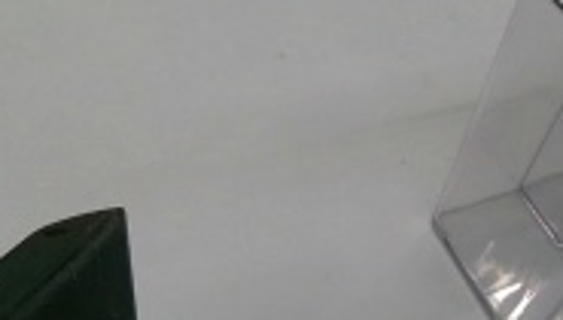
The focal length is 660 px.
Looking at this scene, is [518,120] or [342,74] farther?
[342,74]

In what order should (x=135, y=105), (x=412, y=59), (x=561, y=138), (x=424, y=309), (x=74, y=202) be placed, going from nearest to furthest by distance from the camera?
1. (x=561, y=138)
2. (x=424, y=309)
3. (x=74, y=202)
4. (x=135, y=105)
5. (x=412, y=59)

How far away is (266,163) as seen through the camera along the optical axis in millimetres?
249

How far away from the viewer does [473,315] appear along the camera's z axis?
0.688 feet

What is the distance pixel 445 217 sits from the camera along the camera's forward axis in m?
0.230

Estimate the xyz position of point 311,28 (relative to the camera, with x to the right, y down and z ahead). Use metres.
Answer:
(0.015, -0.058, 0.304)

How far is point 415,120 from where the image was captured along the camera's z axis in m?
0.269

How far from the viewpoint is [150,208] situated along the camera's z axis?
232 mm

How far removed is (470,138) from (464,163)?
10 millimetres

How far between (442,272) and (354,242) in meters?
0.032

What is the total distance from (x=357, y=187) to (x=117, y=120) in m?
0.093

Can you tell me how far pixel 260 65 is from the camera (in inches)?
11.21

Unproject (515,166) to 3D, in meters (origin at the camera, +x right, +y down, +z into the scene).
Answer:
(0.067, 0.002, 0.182)

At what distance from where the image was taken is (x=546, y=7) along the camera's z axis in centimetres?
15.6

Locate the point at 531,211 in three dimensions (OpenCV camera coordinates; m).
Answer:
(0.071, 0.015, 0.182)

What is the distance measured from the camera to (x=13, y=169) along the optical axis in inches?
9.46

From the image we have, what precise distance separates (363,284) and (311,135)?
0.069 m

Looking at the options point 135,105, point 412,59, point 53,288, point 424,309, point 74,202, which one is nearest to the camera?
point 53,288

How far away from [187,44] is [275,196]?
8.8cm

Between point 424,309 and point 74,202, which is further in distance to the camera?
point 74,202

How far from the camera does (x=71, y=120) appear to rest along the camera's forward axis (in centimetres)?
25.7

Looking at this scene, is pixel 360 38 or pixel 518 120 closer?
pixel 518 120

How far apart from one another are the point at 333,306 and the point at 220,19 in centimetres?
14.9
